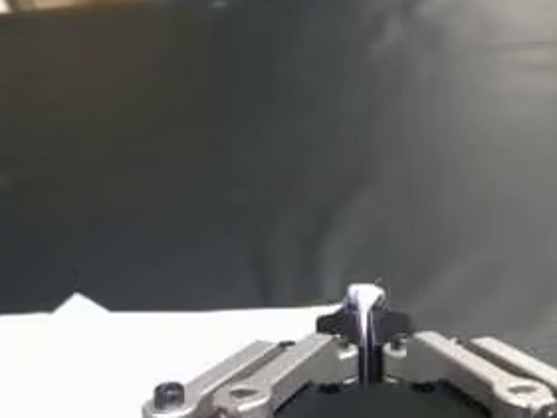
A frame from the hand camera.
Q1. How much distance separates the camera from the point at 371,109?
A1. That's 34.4 cm.

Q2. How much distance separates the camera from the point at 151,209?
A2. That's 32.2 cm.

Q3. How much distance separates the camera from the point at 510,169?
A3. That's 28.6 cm.

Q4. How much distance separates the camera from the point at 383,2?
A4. That's 43.4 cm.

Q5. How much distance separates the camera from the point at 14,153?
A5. That's 38.9 cm.

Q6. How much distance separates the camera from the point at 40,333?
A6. That's 26.8 cm.

